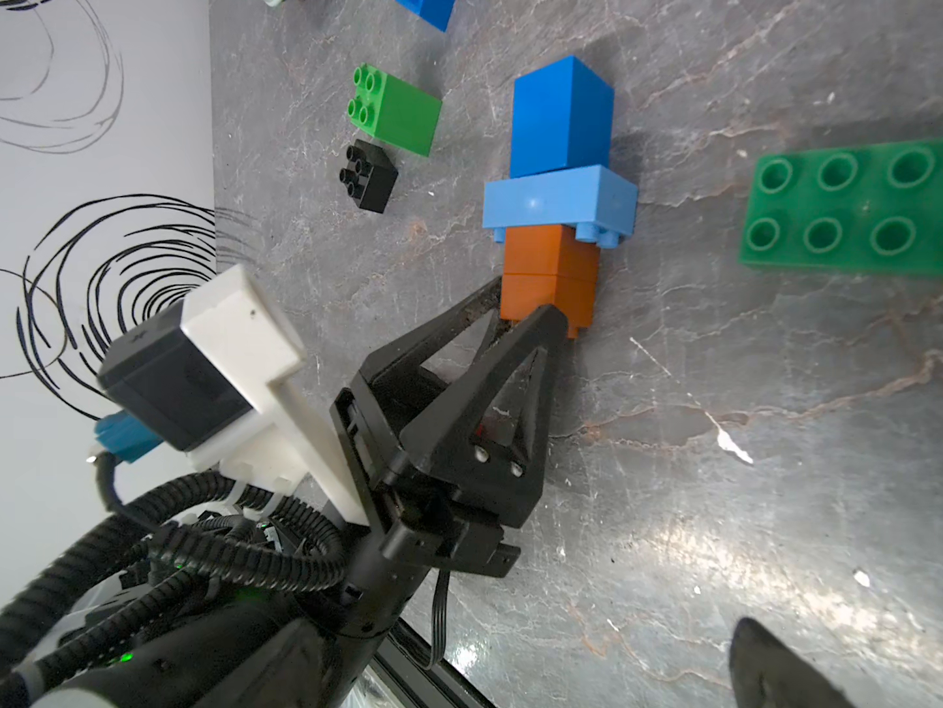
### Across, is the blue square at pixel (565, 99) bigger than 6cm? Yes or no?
no

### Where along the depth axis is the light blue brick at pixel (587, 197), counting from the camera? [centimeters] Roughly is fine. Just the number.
17

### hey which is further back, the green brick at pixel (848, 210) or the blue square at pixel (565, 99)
blue square

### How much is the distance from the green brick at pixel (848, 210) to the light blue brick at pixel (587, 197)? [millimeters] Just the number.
85

